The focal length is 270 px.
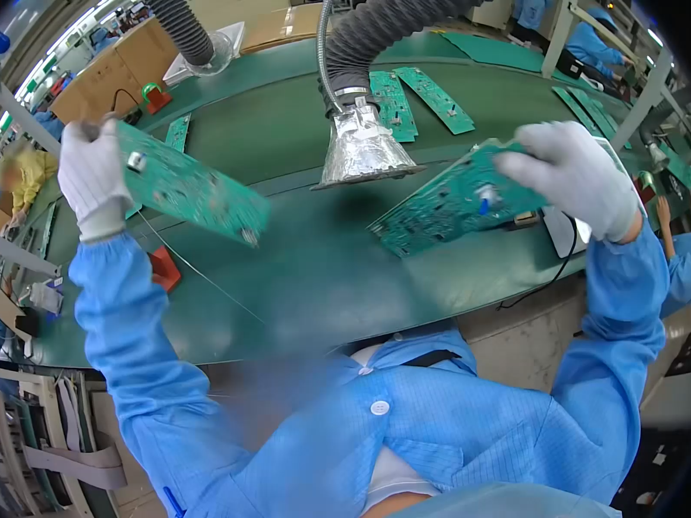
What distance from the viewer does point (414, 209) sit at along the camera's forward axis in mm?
326

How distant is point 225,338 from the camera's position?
1.662 ft

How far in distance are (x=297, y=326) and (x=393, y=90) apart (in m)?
0.621

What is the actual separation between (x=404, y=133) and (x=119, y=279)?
0.578 meters

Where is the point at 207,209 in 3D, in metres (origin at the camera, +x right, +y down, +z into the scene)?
(-0.184, -0.069, 0.321)

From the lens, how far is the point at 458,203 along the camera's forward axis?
0.270 metres

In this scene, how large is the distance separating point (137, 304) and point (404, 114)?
63.7 centimetres

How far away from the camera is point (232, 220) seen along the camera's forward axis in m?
0.356

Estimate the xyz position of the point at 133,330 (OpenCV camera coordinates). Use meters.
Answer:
(-0.205, 0.069, 0.192)

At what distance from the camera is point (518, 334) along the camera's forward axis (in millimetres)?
1095

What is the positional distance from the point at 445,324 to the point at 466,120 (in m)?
0.503

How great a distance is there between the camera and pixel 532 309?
118.2 centimetres

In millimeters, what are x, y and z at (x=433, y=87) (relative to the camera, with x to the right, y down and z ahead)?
(253, -480, 605)

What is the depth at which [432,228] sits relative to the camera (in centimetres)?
33.5

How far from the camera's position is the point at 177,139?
58.5cm

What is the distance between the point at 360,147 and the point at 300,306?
29.1cm

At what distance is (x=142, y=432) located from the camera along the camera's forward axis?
17.4 centimetres
